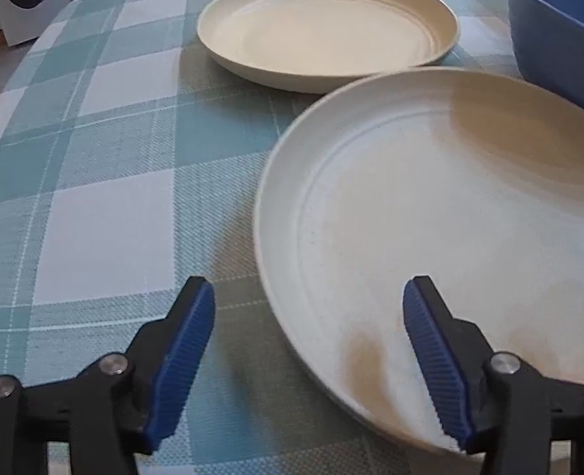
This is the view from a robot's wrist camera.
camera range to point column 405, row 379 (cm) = 13.3
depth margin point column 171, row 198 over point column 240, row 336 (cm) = 4.4
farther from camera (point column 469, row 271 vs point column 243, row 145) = point column 243, row 145
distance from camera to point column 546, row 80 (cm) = 19.2
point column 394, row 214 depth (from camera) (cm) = 17.4
